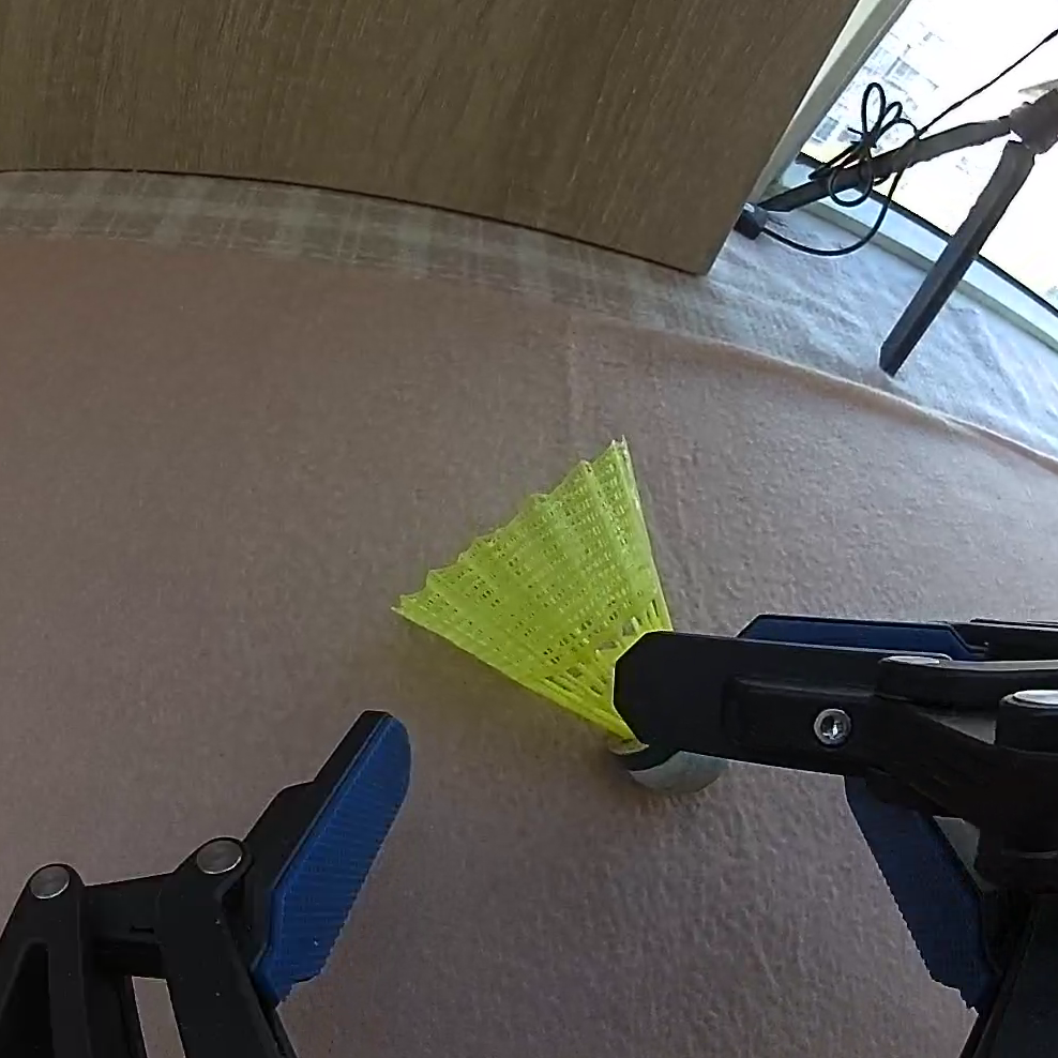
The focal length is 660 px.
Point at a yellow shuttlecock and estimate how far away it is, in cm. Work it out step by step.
Position in the image: (549, 594)
Edge pixels: (516, 680), (637, 490)
Apparent size = sqrt((637 - 516)^2 + (680 - 490)^2) = 225 px
Real size: about 4.7 cm
Depth = focal length * real size / apparent size = 660 * 4.7 / 225 = 13.8 cm
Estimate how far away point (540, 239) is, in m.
0.255
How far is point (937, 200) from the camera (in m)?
0.439
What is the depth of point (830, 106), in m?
0.302
